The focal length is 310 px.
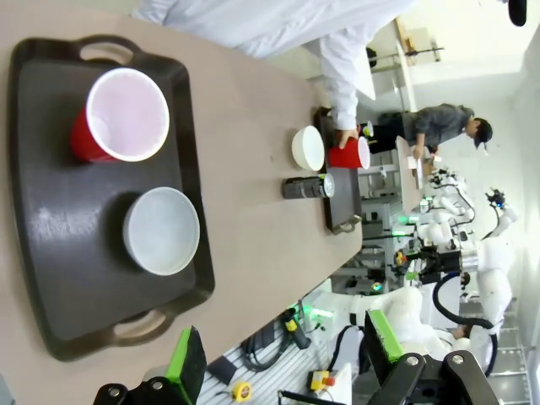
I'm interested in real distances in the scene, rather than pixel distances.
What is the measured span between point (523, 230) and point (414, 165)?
10.186 feet

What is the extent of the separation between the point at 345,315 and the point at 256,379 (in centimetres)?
39.6

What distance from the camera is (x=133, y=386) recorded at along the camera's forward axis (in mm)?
358

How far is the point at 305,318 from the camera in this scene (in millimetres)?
1060

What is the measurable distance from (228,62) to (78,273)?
1.571ft

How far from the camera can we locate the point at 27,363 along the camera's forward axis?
0.241 m

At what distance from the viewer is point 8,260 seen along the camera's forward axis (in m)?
0.245

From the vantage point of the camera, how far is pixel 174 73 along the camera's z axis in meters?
0.442

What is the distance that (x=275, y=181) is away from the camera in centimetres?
69.1

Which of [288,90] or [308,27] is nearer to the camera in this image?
[308,27]

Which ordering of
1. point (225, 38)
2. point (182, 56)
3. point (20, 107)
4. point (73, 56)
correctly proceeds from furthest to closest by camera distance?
point (225, 38), point (182, 56), point (73, 56), point (20, 107)

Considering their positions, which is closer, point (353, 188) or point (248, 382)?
point (248, 382)

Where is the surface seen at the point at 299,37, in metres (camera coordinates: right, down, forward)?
(0.068, -0.393, 0.634)

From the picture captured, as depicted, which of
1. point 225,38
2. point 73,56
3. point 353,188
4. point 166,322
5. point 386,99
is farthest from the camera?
point 386,99

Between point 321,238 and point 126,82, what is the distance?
708 millimetres

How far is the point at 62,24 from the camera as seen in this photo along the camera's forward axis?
28.9 cm

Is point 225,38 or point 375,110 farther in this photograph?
point 375,110

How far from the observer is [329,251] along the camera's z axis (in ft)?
3.023

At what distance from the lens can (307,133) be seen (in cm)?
72.6

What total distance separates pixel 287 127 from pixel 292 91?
121mm

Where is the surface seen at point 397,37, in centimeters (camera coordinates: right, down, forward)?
(200.4, -265.5, 399.1)

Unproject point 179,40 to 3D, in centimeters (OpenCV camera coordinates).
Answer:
(-15.8, -29.1, 46.6)
